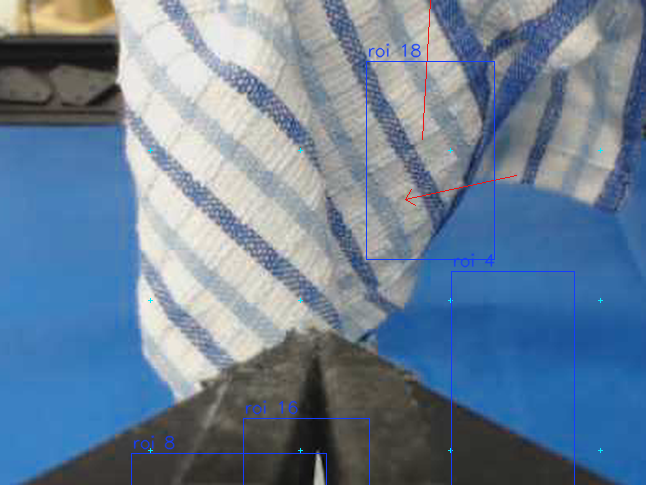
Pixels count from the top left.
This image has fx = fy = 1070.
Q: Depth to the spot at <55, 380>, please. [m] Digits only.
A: 0.573
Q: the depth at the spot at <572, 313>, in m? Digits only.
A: 0.622
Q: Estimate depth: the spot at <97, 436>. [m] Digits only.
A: 0.534
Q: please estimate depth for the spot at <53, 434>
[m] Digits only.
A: 0.536
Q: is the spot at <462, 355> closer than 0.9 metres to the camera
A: Yes
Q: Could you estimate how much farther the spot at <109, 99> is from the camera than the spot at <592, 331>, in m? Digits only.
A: 0.325
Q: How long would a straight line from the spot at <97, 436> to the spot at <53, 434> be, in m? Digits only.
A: 0.023
